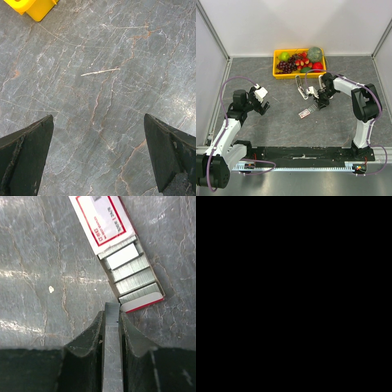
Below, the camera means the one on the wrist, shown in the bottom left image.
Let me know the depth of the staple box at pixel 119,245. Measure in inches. 5.6 inches, roughly.
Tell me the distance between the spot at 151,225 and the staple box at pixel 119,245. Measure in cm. Around 3.2 centimeters.
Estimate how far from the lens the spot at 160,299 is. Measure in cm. The spot at 160,299 sits about 14.4 centimeters away.
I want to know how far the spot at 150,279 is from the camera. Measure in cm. 14.7 centimeters or so.
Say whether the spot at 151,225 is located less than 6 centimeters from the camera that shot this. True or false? false
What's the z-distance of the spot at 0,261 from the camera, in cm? Its depth is about 20.5 centimeters.
